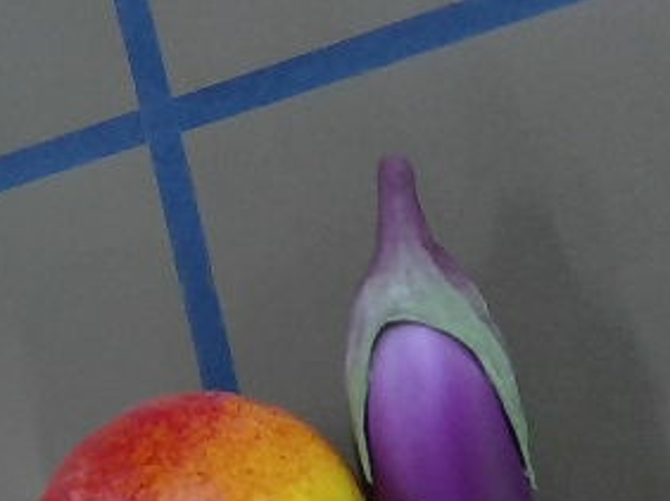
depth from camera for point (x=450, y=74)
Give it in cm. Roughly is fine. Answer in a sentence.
That's 28 centimeters.
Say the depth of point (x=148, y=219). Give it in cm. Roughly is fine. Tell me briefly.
Roughly 30 centimeters from the viewpoint.
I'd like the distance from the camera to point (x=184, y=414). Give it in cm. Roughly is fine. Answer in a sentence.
The depth is 24 centimeters.
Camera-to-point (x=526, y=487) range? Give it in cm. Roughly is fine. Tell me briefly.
25 centimeters from the camera.
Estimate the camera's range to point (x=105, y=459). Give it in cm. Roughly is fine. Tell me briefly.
Maybe 24 centimeters.
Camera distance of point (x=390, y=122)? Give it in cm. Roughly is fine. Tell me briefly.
Roughly 28 centimeters.
